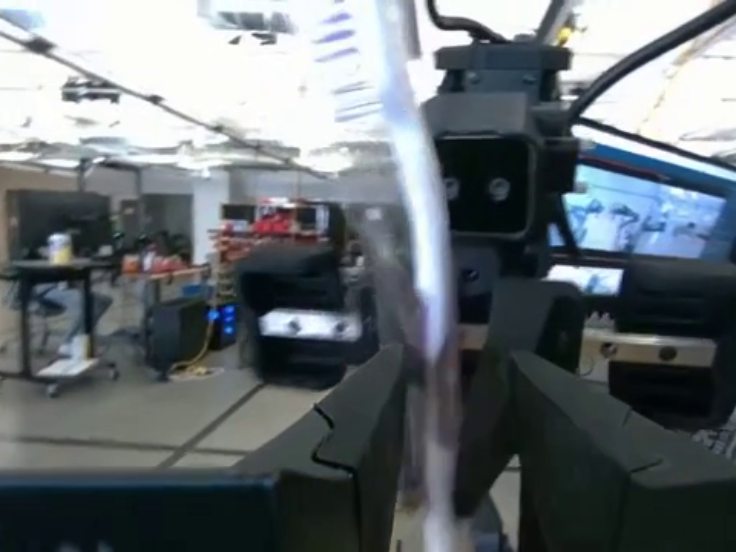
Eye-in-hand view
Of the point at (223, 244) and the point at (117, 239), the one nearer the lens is the point at (117, 239).
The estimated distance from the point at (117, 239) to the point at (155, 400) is 1.23 metres.
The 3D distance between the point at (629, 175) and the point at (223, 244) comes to 4.97 metres.
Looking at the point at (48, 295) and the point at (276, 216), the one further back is the point at (276, 216).
